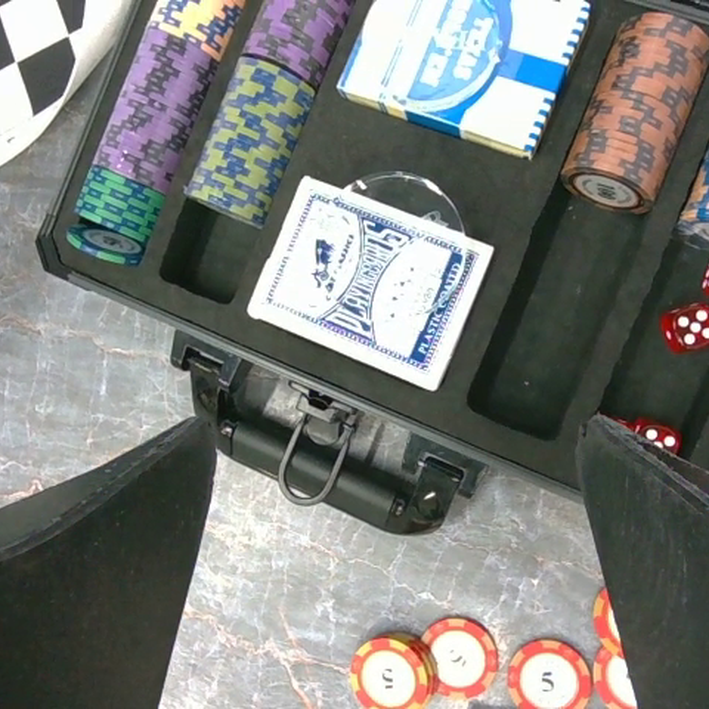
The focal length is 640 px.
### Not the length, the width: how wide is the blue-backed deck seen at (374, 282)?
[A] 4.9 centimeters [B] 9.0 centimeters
B

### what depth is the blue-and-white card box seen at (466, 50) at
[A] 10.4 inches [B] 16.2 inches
A

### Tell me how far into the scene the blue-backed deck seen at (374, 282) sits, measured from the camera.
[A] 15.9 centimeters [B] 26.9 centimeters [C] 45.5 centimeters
B

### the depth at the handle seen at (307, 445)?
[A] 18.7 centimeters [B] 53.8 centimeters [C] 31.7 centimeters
C

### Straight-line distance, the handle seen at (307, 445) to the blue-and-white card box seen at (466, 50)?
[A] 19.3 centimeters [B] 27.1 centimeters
A

